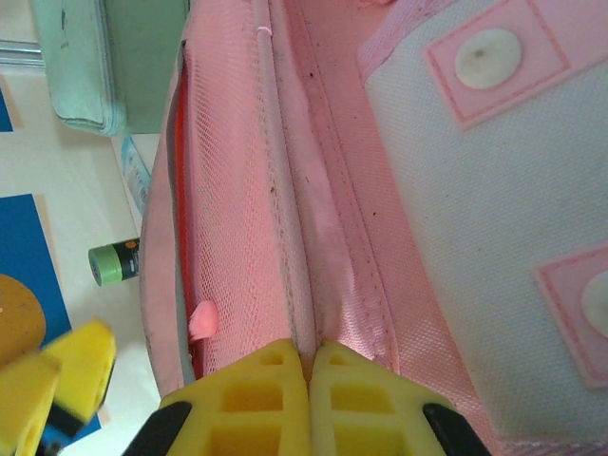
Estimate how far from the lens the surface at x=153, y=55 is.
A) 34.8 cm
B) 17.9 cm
A)

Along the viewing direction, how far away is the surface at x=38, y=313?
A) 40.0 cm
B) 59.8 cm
B)

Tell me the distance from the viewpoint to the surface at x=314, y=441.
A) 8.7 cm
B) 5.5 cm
B)

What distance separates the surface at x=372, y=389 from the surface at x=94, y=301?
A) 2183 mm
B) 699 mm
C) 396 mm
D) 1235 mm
B)

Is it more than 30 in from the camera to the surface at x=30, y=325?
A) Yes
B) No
B)

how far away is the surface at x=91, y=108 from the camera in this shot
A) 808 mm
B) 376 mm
B)

